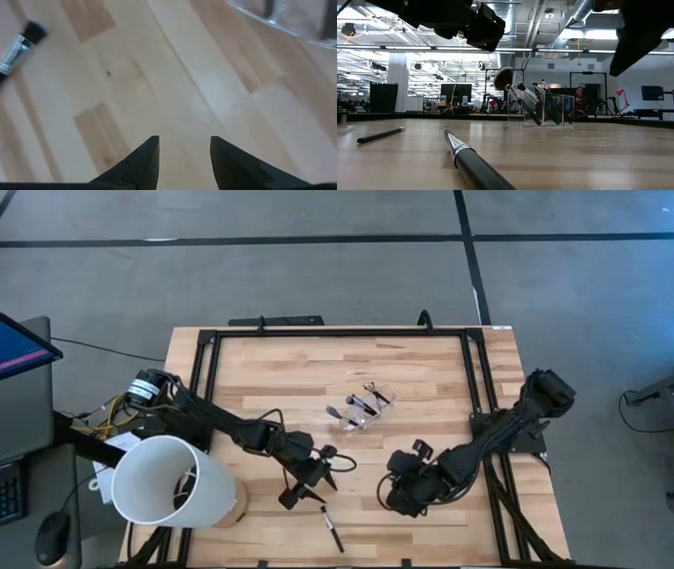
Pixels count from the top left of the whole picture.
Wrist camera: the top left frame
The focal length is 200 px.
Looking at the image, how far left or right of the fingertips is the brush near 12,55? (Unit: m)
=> Around 0.186 m left.
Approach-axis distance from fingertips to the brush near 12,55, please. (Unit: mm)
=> Approx. 130 mm.
